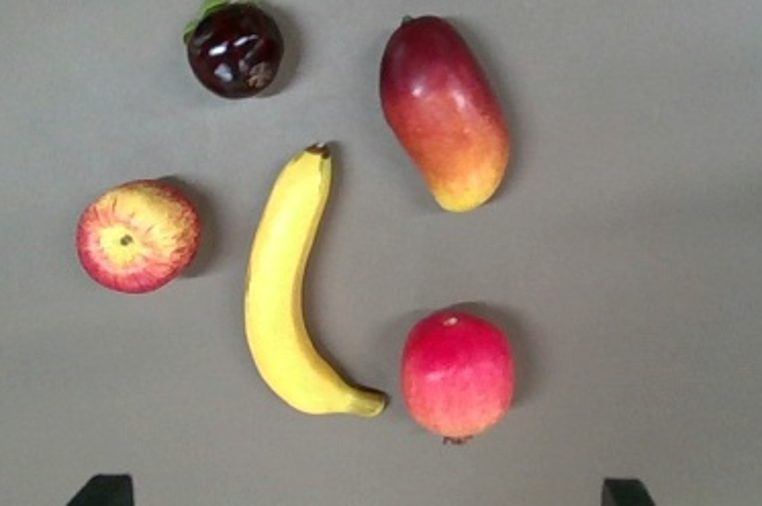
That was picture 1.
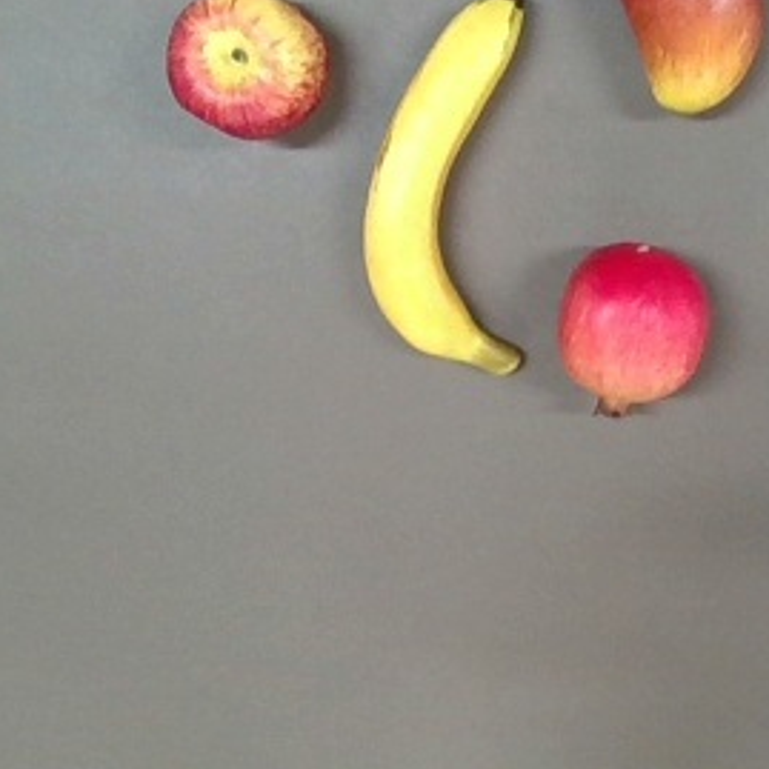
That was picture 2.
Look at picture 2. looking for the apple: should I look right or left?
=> Left.
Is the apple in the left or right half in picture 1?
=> Left.
